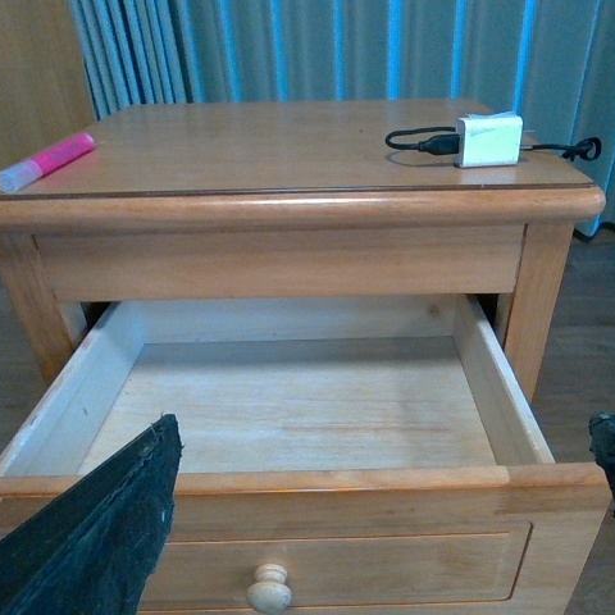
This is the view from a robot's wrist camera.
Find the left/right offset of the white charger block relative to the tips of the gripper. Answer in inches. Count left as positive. -4.3
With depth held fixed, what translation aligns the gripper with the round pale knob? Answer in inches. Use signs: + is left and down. (1.8, 7.9)
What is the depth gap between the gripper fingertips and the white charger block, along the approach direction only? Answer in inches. 13.5
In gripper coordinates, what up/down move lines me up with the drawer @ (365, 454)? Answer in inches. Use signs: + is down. 9.5
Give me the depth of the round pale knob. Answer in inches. 10.9
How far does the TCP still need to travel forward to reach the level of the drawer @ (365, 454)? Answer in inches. 9.1
